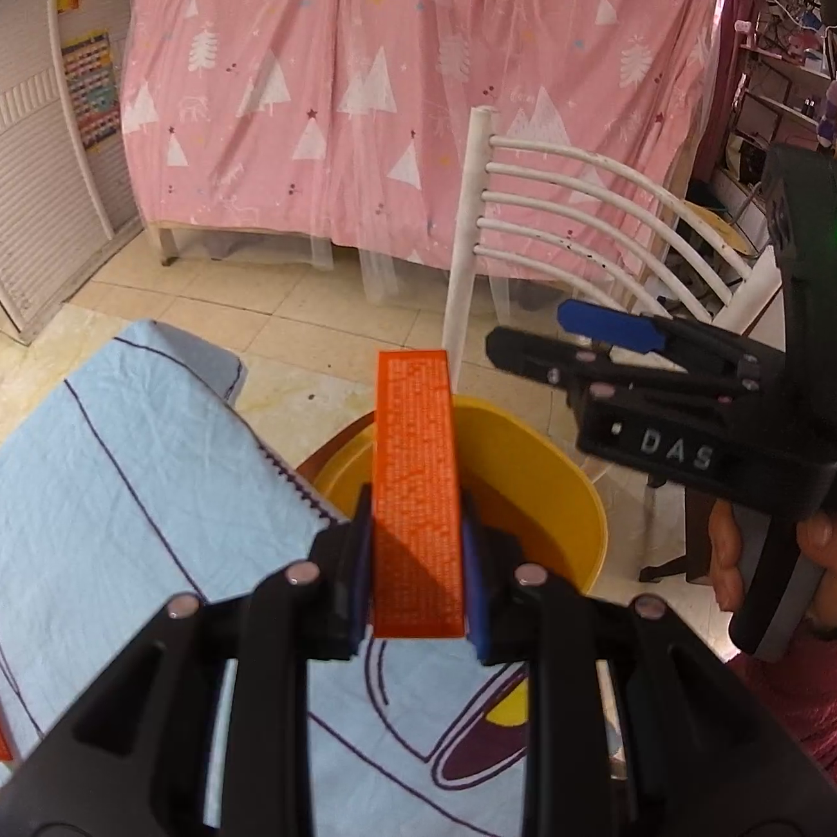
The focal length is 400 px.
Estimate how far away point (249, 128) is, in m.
0.992
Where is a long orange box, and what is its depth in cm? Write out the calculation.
Location: (418, 489)
Opposite edges: (372, 495), (460, 493)
Span in the image = √((460 − 372)² + (495 − 493)²) = 88 px
True span ≈ 2.4 cm
Depth = focal length × true span ÷ span in the image = 400 × 2.4 ÷ 88 = 10.9 cm
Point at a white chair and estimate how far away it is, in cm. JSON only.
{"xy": [479, 193], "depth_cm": 40.7}
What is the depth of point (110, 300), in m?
1.395
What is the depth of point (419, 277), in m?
1.294
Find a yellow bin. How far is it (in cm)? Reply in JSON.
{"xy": [564, 489], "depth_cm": 33.9}
